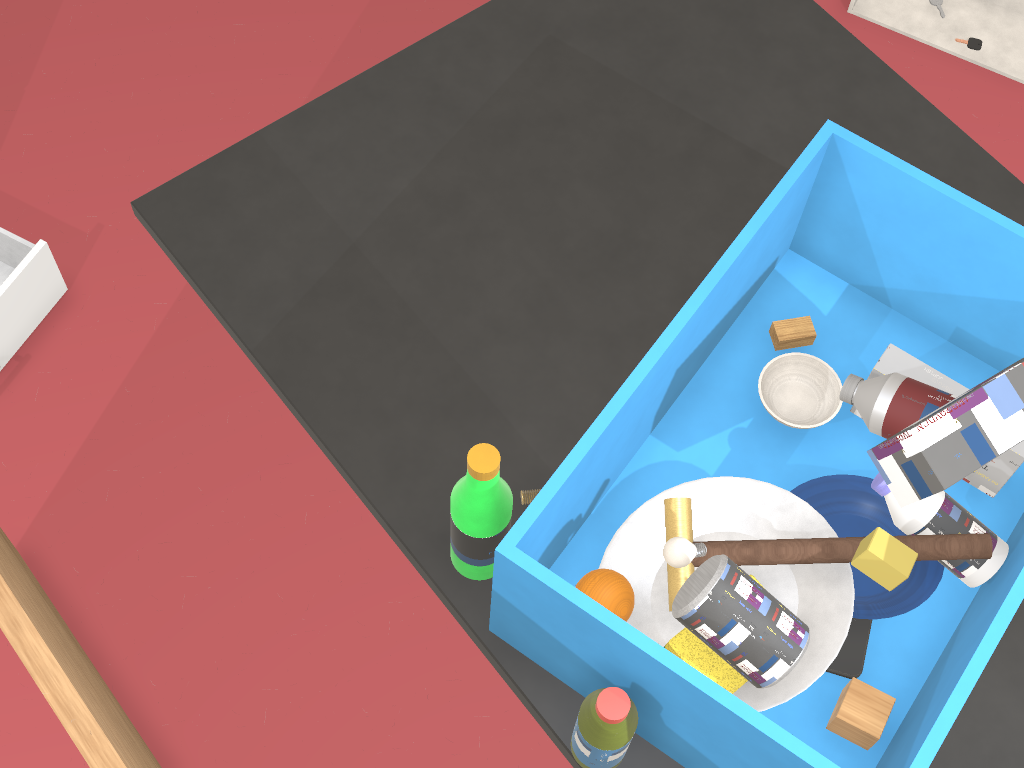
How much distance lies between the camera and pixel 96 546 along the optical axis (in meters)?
2.124

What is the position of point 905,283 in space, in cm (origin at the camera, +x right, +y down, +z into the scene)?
(44.2, -11.3, 157.8)

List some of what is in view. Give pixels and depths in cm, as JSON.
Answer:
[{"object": "cube", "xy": [861, 713], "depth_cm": 135.2}]

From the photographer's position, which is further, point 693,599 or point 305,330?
point 305,330

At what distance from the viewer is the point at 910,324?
1.617 meters

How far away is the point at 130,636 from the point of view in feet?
6.758

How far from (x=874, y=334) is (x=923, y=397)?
8.46 inches

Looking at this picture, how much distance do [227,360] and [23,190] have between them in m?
0.504

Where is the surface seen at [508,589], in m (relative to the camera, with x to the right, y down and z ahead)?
(-0.003, 0.189, 1.293)

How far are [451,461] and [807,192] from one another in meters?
0.489

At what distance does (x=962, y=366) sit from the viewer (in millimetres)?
1593

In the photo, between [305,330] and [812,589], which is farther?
[305,330]

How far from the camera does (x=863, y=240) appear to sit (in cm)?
156.7

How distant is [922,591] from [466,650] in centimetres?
83.6

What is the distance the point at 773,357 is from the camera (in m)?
1.589

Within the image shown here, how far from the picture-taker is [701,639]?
1.283m

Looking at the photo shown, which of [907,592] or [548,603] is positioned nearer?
[548,603]

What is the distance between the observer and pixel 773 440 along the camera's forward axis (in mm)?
1539
